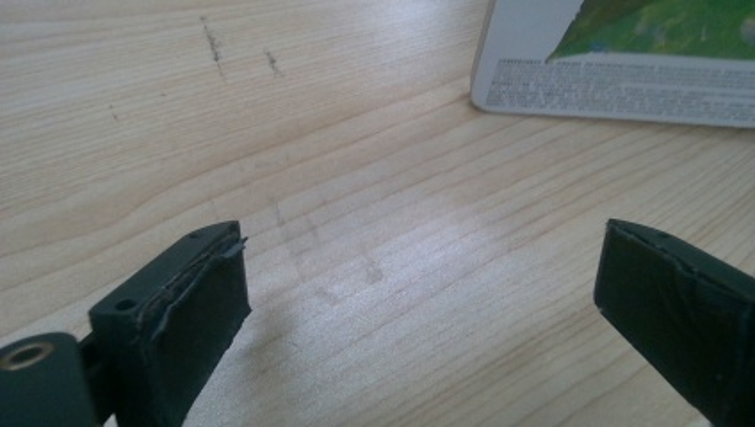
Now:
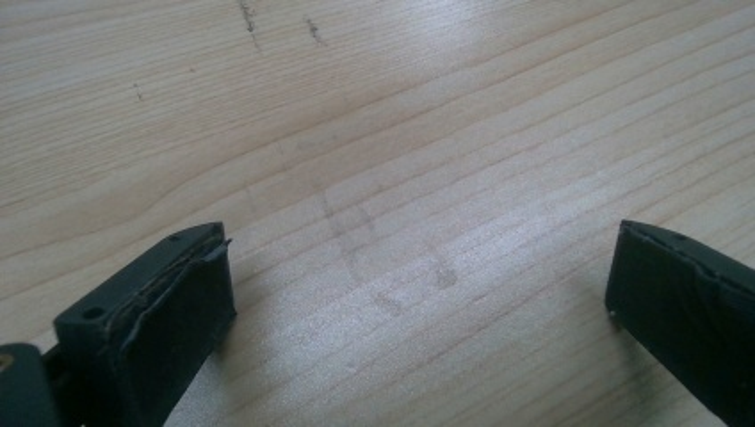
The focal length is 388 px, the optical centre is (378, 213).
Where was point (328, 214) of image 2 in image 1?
[280, 223]
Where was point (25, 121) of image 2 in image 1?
[7, 137]
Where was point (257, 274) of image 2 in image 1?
hidden
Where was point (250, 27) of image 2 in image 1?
[216, 57]
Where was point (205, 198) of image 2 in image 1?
[175, 208]
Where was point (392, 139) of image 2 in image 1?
[336, 160]
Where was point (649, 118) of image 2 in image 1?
[544, 147]
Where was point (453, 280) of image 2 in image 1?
[379, 276]
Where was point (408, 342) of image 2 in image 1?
[342, 326]
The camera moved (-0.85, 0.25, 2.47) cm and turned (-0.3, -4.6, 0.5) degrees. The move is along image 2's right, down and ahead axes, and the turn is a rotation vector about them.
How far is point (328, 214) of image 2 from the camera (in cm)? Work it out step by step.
Same point in image 1: (280, 223)
Lens distortion: small
Corrected for the turn = (280, 223) rotated by (0.3, 4.6, -0.5) degrees = (313, 222)
Disparity in x = 313 - 328 = -15 px
Pixels from centre = 313 - 378 = -65 px
Depth = (focal length * move right - pixels from centre * move ahead) / disparity = (388 * (-0.85) - (-65) * 2.47) / (-15) = (-329.8 - (-160.55)) / (-15) = -169.25 / (-15) = 11.3 cm
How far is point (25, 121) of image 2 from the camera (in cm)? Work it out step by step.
Same point in image 1: (7, 137)
Lens distortion: small
Corrected for the turn = (7, 137) rotated by (0.3, 4.6, -0.5) degrees = (62, 143)
Disparity in x = 62 - 25 = 37 px
Pixels from centre = 62 - 378 = -316 px
Depth = (focal length * move right - pixels from centre * move ahead) / disparity = (388 * (-0.85) - (-316) * 2.47) / 37 = (-329.8 - (-780.52)) / 37 = 450.72 / 37 = 12.2 cm
